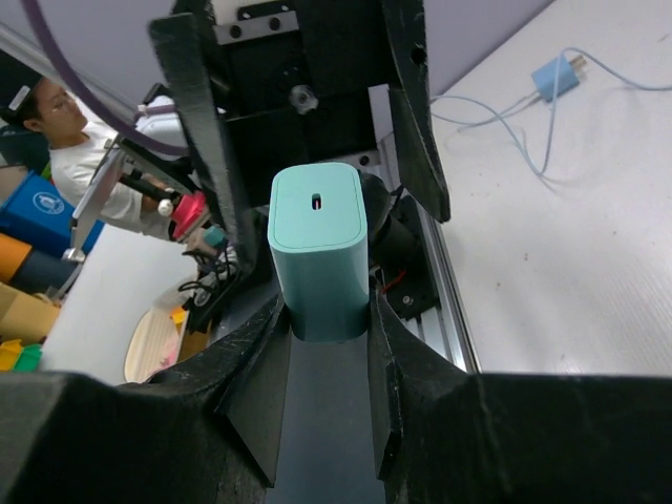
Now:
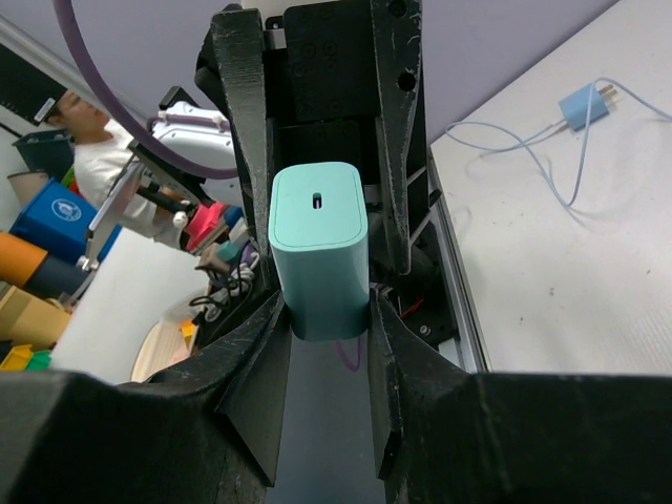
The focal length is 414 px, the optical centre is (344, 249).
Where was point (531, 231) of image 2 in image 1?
[507, 201]
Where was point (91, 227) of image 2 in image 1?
[75, 215]
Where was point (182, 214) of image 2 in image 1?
[167, 202]
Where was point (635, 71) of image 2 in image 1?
[604, 41]
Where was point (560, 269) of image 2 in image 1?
[533, 235]
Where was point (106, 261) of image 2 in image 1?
[92, 255]
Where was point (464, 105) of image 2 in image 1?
[442, 81]
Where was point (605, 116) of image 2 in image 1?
[575, 86]
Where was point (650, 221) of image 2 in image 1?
[616, 184]
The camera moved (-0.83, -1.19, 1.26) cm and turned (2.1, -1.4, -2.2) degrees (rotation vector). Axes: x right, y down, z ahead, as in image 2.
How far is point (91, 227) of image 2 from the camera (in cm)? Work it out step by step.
In image 1: (75, 215)
Lens distortion: small
Corrected for the turn = (75, 215) rotated by (-2.1, 1.4, 2.2) degrees = (91, 221)
Disparity in y = 221 - 227 = -6 px, too small to triangulate
Depth: about 73.5 cm
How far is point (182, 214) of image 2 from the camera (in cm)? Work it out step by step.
In image 1: (167, 202)
Lens distortion: small
Corrected for the turn = (167, 202) rotated by (-2.1, 1.4, 2.2) degrees = (181, 211)
Disparity in y = 211 - 214 = -3 px, too small to triangulate
Depth: about 141.5 cm
